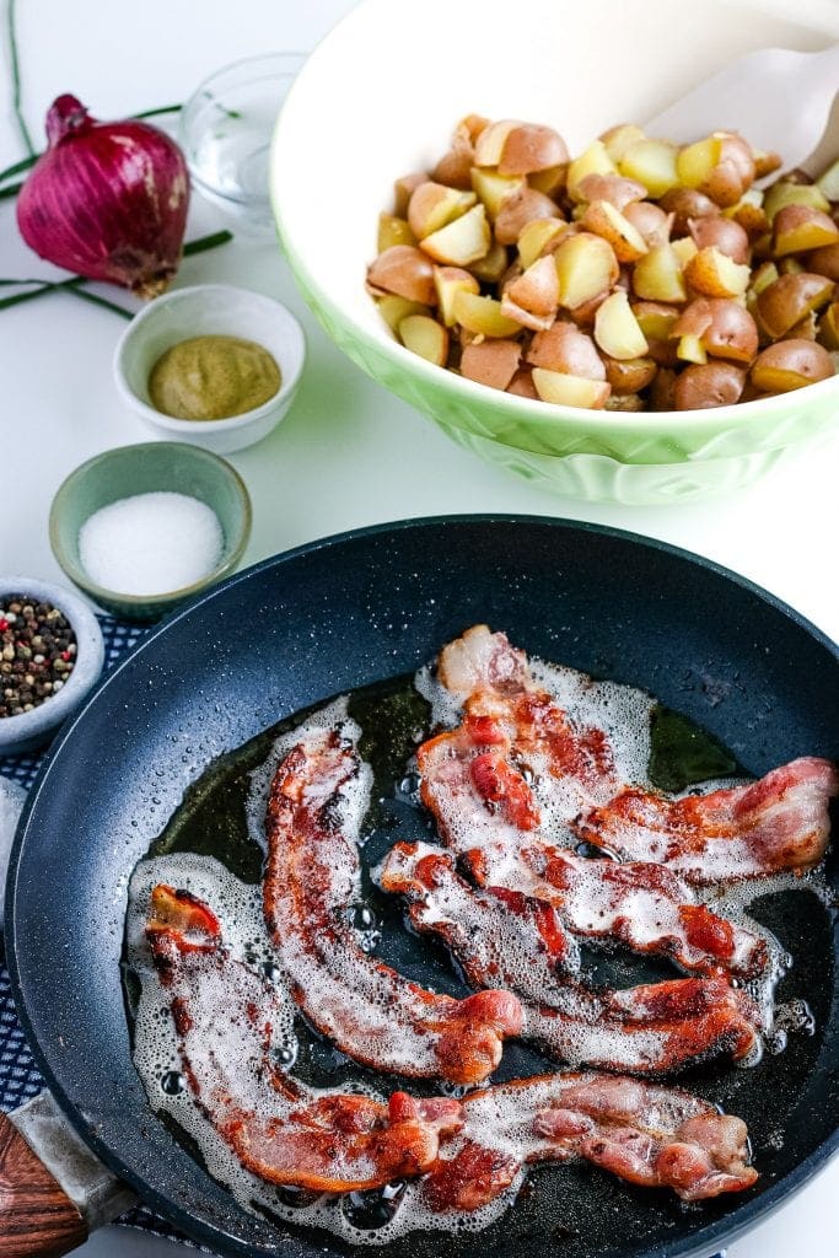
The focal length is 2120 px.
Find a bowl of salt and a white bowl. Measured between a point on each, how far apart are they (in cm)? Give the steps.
Bowl of salt: pixel (150, 527), depth ≈ 82.0 cm
White bowl: pixel (211, 322), depth ≈ 86.9 cm
Gap across the image ≈ 8.9 cm
Depth gap = 86.9 − 82.0 = 4.9 cm
Distance = √(gap across the image² + depth gap²) = √(8.9² + 4.9²) = 10.2 cm
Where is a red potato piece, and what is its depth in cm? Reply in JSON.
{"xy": [720, 327], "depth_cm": 77.1}
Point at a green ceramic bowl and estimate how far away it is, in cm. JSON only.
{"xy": [148, 479], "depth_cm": 82.8}
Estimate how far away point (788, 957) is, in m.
0.72
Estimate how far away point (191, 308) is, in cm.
86.4
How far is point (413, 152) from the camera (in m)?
0.84
